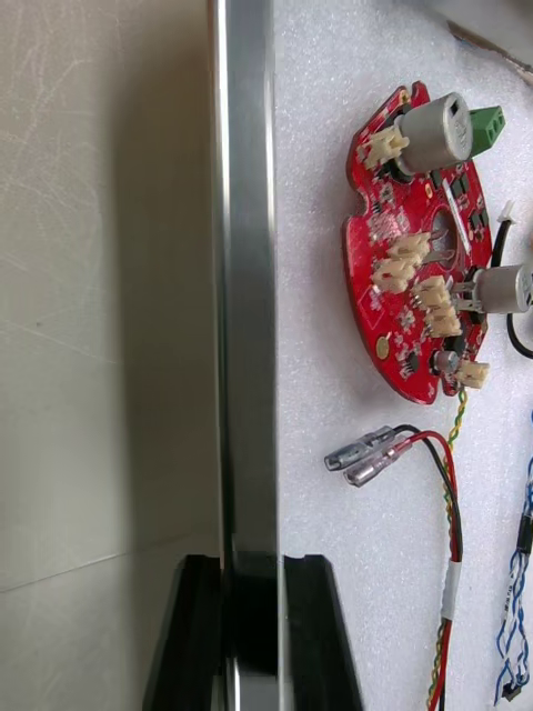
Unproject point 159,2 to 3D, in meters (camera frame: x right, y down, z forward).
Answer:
(-0.025, -0.089, 0.110)

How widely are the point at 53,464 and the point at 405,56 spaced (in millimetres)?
176

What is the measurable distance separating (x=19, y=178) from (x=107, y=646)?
12.7 cm

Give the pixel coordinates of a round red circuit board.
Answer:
(428, 244)

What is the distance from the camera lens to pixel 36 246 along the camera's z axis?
0.103 metres

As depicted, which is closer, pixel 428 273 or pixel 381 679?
pixel 428 273

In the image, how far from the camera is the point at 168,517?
130 millimetres

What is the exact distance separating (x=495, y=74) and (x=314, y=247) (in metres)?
0.122

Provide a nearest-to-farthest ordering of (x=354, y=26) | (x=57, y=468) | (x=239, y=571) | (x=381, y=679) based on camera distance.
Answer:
(x=239, y=571)
(x=57, y=468)
(x=354, y=26)
(x=381, y=679)

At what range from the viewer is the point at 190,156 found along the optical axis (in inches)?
4.68

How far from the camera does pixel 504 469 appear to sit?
0.741 feet

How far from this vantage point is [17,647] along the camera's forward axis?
11.2 cm

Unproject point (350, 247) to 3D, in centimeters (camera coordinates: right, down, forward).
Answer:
(2.9, -3.4, 13.6)

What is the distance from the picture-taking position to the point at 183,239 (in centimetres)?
12.1

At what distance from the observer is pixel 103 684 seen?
0.413ft

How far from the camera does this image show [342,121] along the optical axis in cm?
14.3

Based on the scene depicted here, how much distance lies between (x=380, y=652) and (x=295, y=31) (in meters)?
0.238

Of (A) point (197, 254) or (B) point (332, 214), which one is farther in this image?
(B) point (332, 214)
